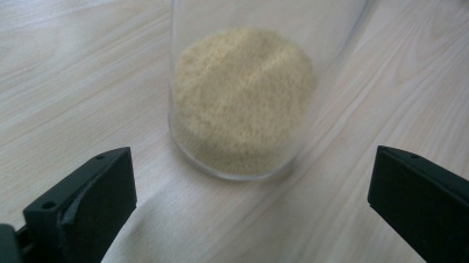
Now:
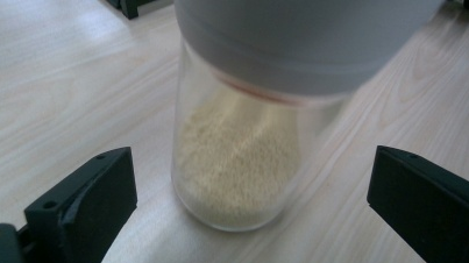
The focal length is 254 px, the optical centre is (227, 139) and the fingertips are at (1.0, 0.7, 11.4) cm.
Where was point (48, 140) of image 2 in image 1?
[32, 88]
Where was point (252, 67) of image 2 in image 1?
out of view
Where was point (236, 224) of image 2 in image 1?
[243, 168]
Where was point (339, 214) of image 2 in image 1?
[354, 170]
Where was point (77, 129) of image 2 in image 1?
[64, 78]
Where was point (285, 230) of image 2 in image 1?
[296, 184]
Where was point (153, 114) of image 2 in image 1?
[148, 64]
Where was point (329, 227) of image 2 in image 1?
[344, 183]
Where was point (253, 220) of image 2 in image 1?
[261, 163]
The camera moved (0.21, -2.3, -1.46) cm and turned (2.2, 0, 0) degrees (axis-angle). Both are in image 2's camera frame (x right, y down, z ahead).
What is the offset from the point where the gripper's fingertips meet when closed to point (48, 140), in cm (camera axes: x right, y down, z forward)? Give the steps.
In image 1: (32, 88)
Lens distortion: small
Corrected for the turn = (32, 88) rotated by (-2.2, 0, 0) degrees = (33, 98)
Parallax in y = 98 - 140 = -42 px
Pixels from centre = 98 - 139 = -41 px
Depth = (focal length · move down - pixels from centre · move ahead) / parallax = (254 · (-2.3) - (-41) · (-1.46)) / (-42) = (-584.2 - 59.86) / (-42) = -644.06 / (-42) = 15.3 cm
Right of the camera = (x - centre x) · depth / focal length = (48 - 227) · 15.3 / 254 = -10.8 cm
Down from the camera = (y - centre y) · depth / focal length = (140 - 139) · 15.3 / 254 = 0.1 cm
Offset = (right, down, depth) - fingertips = (-10.8, 0.1, 15.3) - (1.0, 0.7, 11.4) = (-11.8, -0.6, 3.9) cm
Is that point where the fingertips would close? no
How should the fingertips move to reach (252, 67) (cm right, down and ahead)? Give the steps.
In image 1: out of view, so can't triangulate
Depth ≈ 9.1 cm
Right of the camera = (x - centre x) · depth / focal length = (252 - 227) · 9.1 / 254 = 0.9 cm
Down from the camera = (y - centre y) · depth / focal length = (67 - 139) · 9.1 / 254 = -2.6 cm
Offset = (right, down, depth) - fingertips = (0.9, -2.6, 9.1) - (1.0, 0.7, 11.4) = (-0.1, -3.3, -2.3) cm
Is that point where the fingertips would close? no
